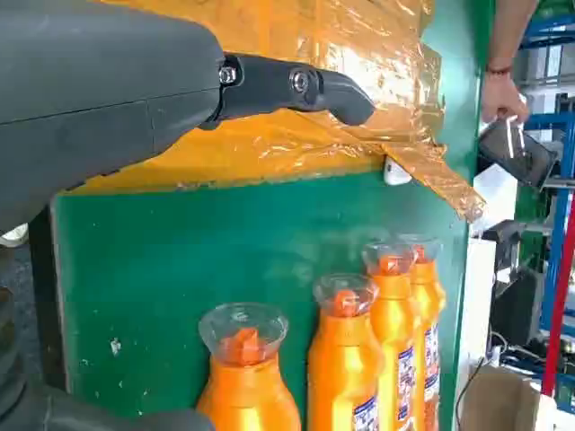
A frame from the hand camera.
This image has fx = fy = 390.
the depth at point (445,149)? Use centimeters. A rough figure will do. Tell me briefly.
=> Close to 62cm.
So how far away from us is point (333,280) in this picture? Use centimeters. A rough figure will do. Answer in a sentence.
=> That's 39cm.
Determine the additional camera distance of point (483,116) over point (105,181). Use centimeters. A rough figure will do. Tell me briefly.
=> By about 56cm.
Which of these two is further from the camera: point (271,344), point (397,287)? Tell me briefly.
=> Point (397,287).
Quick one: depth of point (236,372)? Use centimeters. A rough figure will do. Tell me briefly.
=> Somewhere near 26cm.
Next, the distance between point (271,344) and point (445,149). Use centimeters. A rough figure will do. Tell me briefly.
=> Best guess: 48cm.
